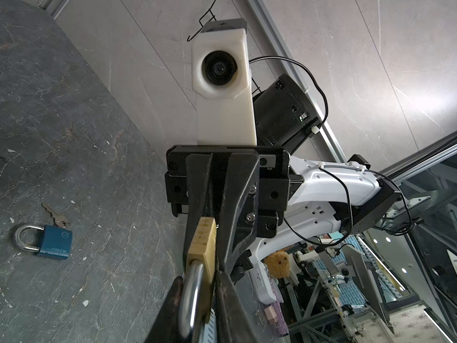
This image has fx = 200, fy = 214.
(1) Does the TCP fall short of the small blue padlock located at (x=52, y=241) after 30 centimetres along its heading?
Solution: no
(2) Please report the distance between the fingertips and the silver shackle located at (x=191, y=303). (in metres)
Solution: The gap is 0.028 metres.
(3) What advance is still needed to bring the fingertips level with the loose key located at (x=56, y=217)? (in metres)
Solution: About 0.177 metres, forward only.
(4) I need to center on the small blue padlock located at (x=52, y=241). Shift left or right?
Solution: It's left for the small blue padlock located at (x=52, y=241).
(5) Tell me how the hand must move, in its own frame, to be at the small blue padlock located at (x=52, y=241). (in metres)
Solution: The TCP reaches the small blue padlock located at (x=52, y=241) after a tool-frame translation of 0.190 metres left, 0.104 metres down and 0.138 metres forward.
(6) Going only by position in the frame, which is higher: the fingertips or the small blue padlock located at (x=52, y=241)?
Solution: The small blue padlock located at (x=52, y=241) is higher in the frame.
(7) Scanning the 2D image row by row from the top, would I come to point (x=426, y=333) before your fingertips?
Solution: No.
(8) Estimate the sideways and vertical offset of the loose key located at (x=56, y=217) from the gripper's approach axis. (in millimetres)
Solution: In gripper coordinates, pointing the fingers straight at the loose key located at (x=56, y=217) calls for a shift of 208 millimetres left and 99 millimetres down.
